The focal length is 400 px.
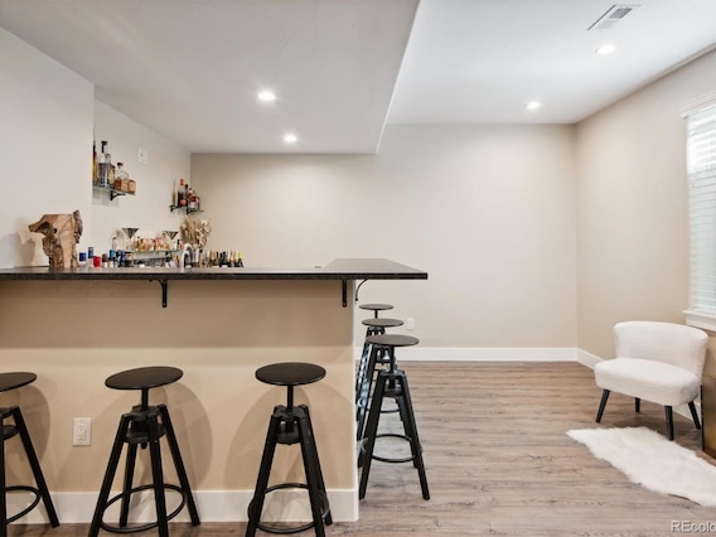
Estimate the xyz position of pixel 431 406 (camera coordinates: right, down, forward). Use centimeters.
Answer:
(59, 111, 322)

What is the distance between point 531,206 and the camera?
4562 mm

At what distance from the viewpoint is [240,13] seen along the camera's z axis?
1.85 meters

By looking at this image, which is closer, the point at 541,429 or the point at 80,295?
the point at 80,295

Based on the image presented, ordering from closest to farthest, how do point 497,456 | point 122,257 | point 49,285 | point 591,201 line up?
1. point 49,285
2. point 497,456
3. point 122,257
4. point 591,201

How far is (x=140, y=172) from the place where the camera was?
3465 mm

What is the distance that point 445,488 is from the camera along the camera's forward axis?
6.98 ft

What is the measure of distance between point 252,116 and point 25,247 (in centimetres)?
191

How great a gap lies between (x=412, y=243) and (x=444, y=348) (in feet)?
4.08

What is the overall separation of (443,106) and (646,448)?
3.21 m

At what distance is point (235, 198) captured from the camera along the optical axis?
4.64 meters

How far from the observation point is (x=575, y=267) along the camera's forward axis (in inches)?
180

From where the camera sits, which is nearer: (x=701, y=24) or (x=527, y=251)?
(x=701, y=24)

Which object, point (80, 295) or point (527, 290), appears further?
point (527, 290)

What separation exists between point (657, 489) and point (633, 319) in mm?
1913

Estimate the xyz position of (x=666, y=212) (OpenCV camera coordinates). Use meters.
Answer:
(2.49, -0.45, 3.29)

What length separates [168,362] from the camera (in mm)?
1872

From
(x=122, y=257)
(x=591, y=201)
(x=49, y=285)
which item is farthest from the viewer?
(x=591, y=201)

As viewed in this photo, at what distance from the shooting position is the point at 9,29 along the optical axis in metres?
1.91

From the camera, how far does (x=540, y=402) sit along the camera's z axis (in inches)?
131

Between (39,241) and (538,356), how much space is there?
4616 mm

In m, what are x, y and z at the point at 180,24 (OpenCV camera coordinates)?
(-0.86, -1.19, 1.92)

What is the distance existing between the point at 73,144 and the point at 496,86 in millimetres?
3189
